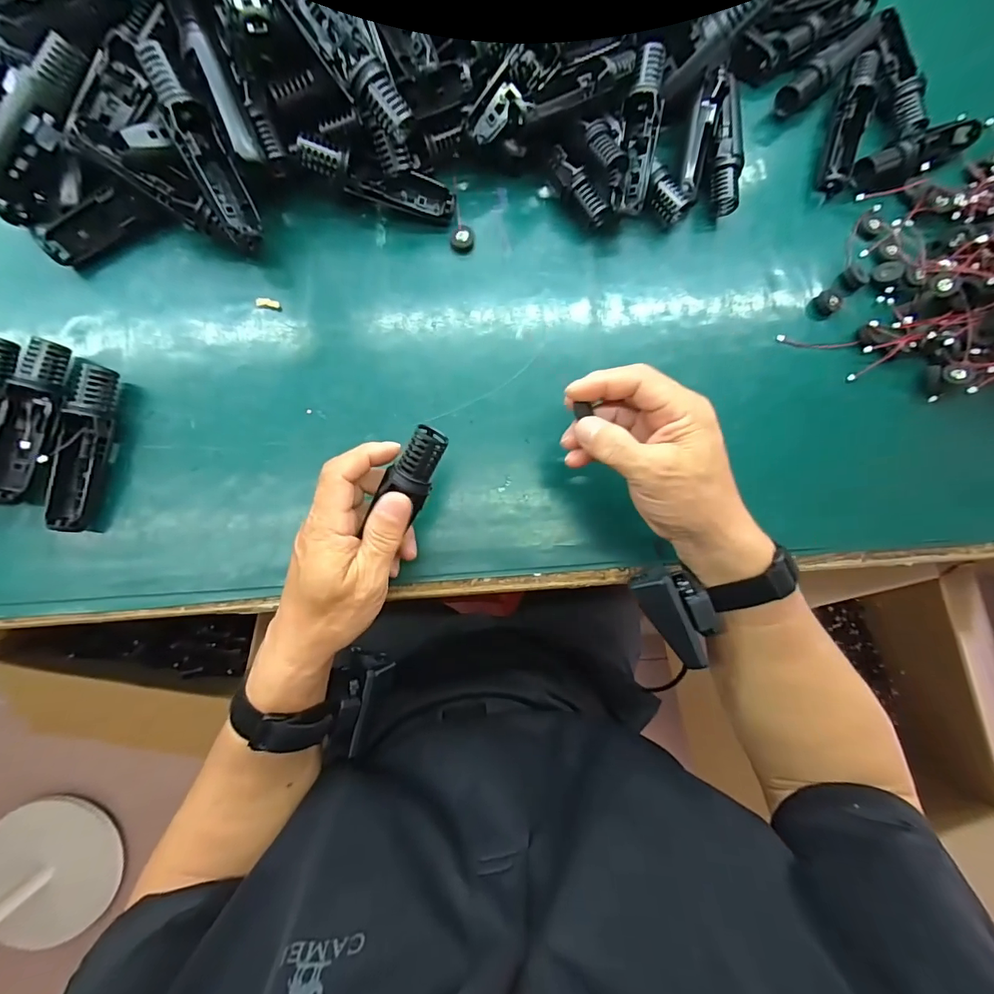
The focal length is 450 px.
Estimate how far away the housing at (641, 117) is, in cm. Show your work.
Edge pixels: (648, 41), (633, 215)
Actual size ≈ 14.3 cm
Size in pixels = sqrt((648 - 633)^2 + (215 - 41)^2) = 175 px
Distance = focal length * actual size / size in pixels = 450 * 14.3 / 175 = 36.8 cm
